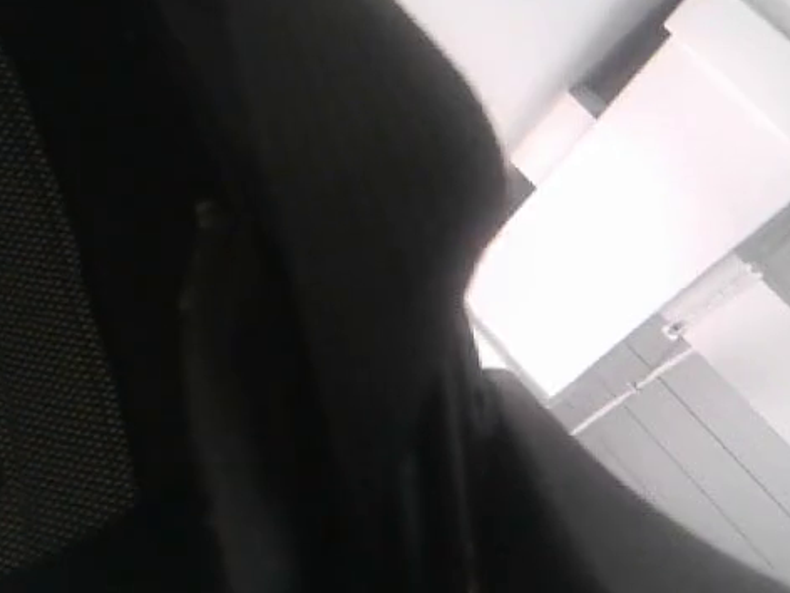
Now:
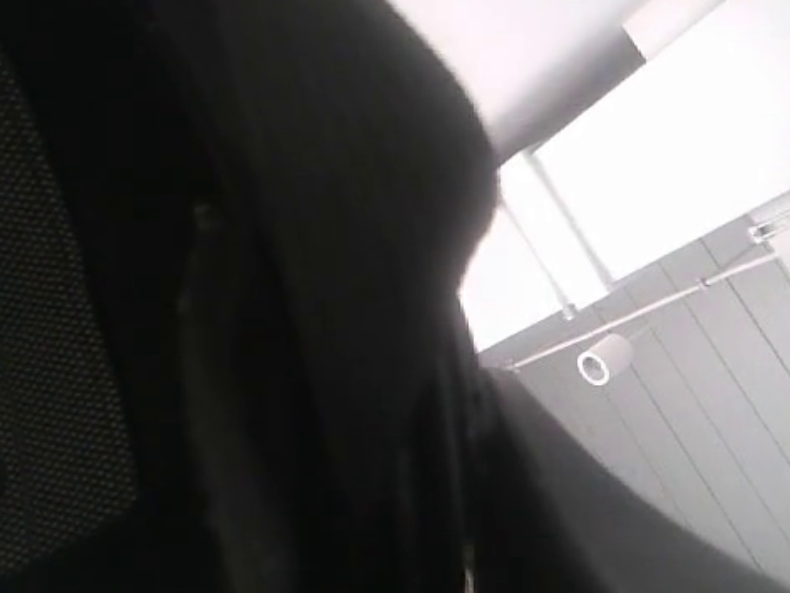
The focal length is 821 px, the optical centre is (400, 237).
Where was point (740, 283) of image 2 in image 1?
[670, 379]
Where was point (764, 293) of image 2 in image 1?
[694, 388]
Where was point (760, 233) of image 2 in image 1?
[674, 330]
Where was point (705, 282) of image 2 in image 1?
[637, 386]
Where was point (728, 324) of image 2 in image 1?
[669, 423]
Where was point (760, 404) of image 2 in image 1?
[716, 500]
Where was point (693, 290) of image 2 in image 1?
[629, 394]
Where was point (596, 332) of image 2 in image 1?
hidden
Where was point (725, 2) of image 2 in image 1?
[595, 125]
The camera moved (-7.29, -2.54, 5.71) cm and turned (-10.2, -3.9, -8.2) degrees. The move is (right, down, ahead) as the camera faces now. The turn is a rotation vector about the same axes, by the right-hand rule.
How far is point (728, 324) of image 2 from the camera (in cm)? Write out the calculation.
Same point in image 1: (669, 423)
Lens distortion: small
Without the rotation = (669, 423) rotated by (10.2, 3.9, 8.2) degrees = (705, 317)
Disparity in x = 705 - 728 = -23 px
Pixels from centre = 705 - 400 = 305 px
Depth = (focal length · move right - pixels from centre · move ahead) / disparity = (821 · (-7.29) - 305 · 5.71) / (-23) = (-5985.09 - 1741.55) / (-23) = -7726.64 / (-23) = 335.9 cm
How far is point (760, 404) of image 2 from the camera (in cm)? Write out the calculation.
Same point in image 1: (716, 500)
Lens distortion: small
Without the rotation = (716, 500) rotated by (10.2, 3.9, 8.2) degrees = (736, 396)
Disparity in x = 736 - 760 = -24 px
Pixels from centre = 736 - 400 = 336 px
Depth = (focal length · move right - pixels from centre · move ahead) / disparity = (821 · (-7.29) - 336 · 5.71) / (-24) = (-5985.09 - 1918.56) / (-24) = -7903.65 / (-24) = 329.3 cm
